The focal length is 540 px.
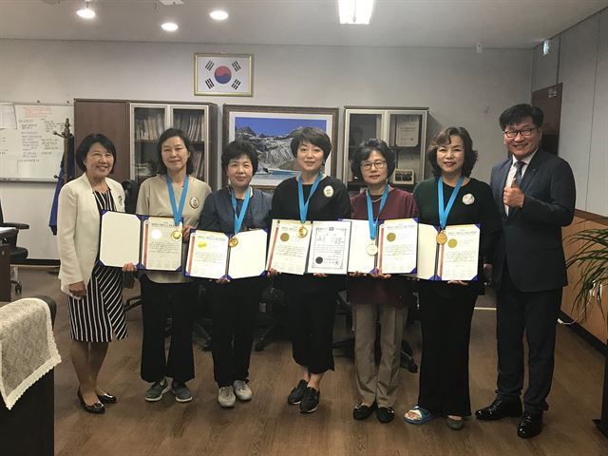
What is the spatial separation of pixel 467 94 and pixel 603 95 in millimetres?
1842

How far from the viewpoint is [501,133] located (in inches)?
236

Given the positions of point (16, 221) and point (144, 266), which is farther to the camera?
point (16, 221)

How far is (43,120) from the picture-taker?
246 inches

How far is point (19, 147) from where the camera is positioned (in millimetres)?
6293

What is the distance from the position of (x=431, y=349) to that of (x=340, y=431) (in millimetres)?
609

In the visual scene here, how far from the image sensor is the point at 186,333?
282 centimetres

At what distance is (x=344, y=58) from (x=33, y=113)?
12.0 ft

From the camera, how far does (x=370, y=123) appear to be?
18.9 ft

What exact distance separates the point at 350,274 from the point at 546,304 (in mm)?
956

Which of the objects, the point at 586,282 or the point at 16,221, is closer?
the point at 586,282

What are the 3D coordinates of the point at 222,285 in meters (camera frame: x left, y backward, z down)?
(0.41, -2.73, 0.29)

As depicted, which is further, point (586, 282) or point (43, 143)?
point (43, 143)

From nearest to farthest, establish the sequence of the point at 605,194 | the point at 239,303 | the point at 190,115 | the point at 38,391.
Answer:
the point at 38,391
the point at 239,303
the point at 605,194
the point at 190,115

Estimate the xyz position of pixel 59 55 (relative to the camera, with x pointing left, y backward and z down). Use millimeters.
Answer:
(2797, -6117, -1971)

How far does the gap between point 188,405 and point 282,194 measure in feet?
4.12

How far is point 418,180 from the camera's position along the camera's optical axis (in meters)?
5.78

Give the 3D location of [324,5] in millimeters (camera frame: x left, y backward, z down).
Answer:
(-167, -4375, -1822)

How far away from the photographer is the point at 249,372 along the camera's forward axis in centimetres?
340

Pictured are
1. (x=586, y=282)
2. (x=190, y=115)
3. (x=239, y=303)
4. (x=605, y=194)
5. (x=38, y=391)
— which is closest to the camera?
(x=38, y=391)

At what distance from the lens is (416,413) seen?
2.73m

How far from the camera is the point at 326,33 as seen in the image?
539 centimetres

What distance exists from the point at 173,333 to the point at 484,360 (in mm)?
2182
